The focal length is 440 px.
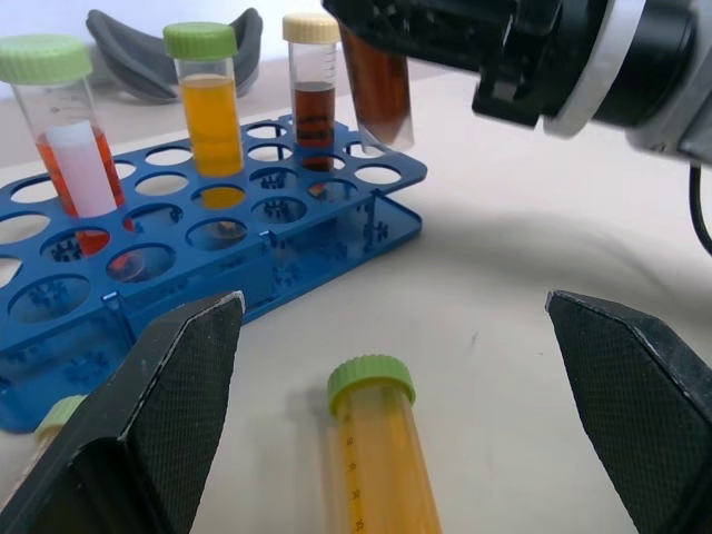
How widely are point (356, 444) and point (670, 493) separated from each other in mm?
100

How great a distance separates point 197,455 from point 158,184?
227 millimetres

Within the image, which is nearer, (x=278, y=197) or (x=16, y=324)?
(x=16, y=324)

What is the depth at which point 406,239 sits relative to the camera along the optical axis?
0.927ft

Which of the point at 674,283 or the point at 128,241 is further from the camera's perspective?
the point at 674,283

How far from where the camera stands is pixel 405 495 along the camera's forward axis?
0.133 metres

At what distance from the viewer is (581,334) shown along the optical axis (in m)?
0.087

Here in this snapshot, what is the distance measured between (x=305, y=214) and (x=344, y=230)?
6.1 cm

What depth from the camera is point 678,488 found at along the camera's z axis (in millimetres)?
61

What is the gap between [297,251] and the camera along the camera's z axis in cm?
26.3

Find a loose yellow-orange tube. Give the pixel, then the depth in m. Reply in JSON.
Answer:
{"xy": [377, 451], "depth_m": 0.144}

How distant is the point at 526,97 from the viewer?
17.1 cm

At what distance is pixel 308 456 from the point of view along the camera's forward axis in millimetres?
168

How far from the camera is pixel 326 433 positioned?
176mm

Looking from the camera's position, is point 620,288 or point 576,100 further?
point 620,288

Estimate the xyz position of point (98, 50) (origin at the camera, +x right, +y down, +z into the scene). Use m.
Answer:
(-0.283, -0.238, 0.477)

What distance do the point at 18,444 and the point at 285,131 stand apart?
23.1 cm

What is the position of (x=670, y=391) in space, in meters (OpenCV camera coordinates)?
(0.045, 0.018, 0.062)
